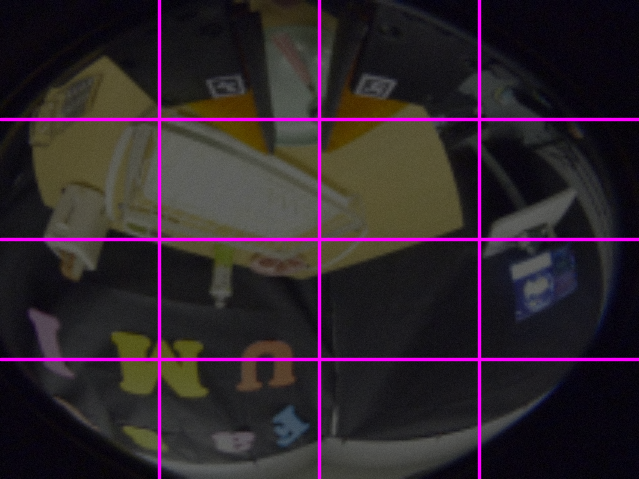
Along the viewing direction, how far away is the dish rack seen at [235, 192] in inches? Close to 14.6 inches.
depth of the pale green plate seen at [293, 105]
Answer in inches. Maybe 8.6 inches.
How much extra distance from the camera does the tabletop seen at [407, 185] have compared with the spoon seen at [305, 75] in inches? Roughly 8.9 inches farther from the camera.
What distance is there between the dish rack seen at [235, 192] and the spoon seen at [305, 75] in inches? It's about 10.7 inches.
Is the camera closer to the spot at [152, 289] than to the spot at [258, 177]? no
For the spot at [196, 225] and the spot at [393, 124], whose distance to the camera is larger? The spot at [196, 225] is the farther one.
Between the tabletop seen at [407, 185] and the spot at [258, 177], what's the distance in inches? Estimated: 11.4 inches.
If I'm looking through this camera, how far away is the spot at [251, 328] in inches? It's 31.6 inches away.
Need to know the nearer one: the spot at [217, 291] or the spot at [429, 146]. The nearer one is the spot at [429, 146].
